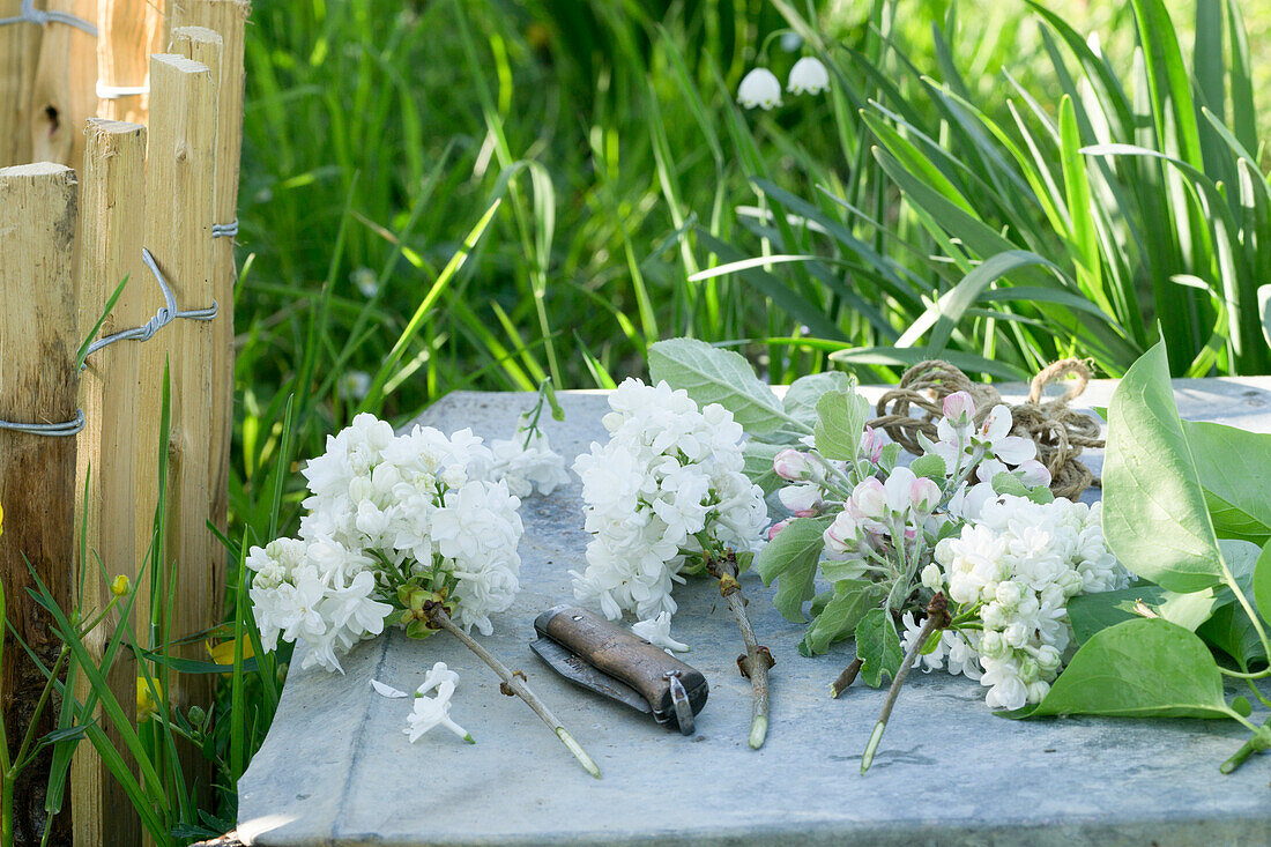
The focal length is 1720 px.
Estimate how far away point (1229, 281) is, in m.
1.271
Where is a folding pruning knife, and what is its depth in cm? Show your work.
Pixel: (619, 666)
Endpoints: (534, 621), (700, 707)
Size in the image = √((700 - 534)² + (707 - 621)²) = 187 px
Physical size ≈ 9.3 cm
Depth = focal length · physical size / size in the image = 1720 · 9.3 / 187 = 85.5 cm
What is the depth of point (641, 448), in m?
0.894
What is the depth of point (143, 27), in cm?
108.6
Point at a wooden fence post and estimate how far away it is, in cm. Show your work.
Pixel: (185, 350)
Endpoints: (175, 54), (205, 787)
Size in the image = √((205 - 175)² + (787 - 54)²) = 734 px
Physical size ≈ 40.5 cm
Depth = focal length · physical size / size in the image = 1720 · 40.5 / 734 = 94.9 cm
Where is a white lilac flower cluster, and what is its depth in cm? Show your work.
Pixel: (389, 540)
Endpoints: (257, 610), (504, 481)
Size in the image = √((504 - 257)² + (610 - 481)²) = 279 px
Physical size ≈ 14.2 cm
Depth = focal length · physical size / size in the image = 1720 · 14.2 / 279 = 87.5 cm
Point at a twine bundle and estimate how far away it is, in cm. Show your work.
Pixel: (1025, 417)
Endpoints: (885, 394), (1101, 440)
Size in the image = √((1101 - 885)² + (440 - 394)²) = 221 px
Physical size ≈ 13.2 cm
Depth = focal length · physical size / size in the image = 1720 · 13.2 / 221 = 102.7 cm
